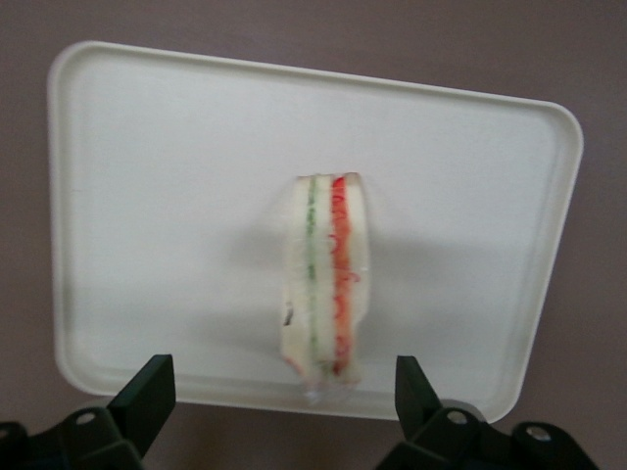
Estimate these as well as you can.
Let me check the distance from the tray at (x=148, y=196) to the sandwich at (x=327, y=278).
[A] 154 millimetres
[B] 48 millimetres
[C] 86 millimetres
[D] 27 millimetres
[A] 154 millimetres

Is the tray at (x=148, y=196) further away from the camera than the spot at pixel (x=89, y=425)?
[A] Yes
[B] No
[A] Yes

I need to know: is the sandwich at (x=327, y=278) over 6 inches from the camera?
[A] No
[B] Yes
[B] Yes

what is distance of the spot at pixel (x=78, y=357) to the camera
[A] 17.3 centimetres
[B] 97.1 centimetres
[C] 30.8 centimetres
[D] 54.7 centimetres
[C] 30.8 centimetres

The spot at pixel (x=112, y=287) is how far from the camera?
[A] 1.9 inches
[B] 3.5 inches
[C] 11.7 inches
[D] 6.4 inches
[C] 11.7 inches

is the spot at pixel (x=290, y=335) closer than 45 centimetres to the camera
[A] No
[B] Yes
[B] Yes

